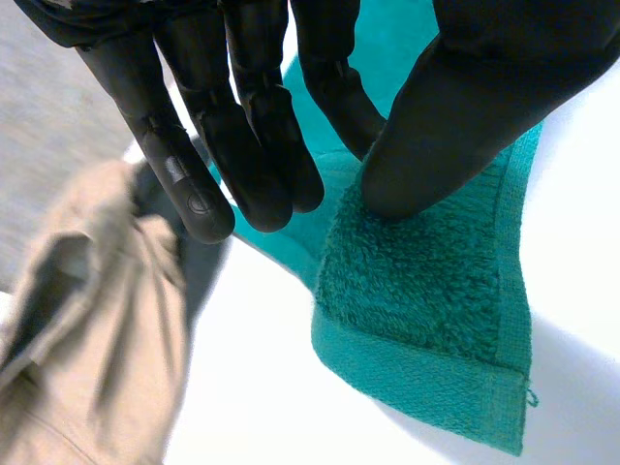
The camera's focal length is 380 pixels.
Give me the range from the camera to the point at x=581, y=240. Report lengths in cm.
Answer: 19.2 centimetres.
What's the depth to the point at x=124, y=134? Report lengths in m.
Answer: 0.671 metres.
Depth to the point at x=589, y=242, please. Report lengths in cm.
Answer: 19.0 centimetres.
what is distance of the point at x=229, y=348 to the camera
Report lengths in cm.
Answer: 29.1 centimetres.
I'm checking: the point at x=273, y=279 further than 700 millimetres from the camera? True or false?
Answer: False.
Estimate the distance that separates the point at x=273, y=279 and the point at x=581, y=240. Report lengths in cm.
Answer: 20.1 centimetres.
